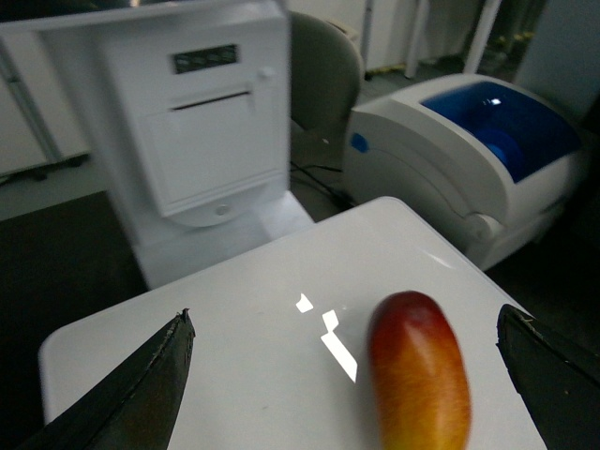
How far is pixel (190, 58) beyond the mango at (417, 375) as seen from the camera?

3.8 cm.

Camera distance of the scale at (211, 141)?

30.6 cm.

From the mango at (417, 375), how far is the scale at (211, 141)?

22.9 cm.

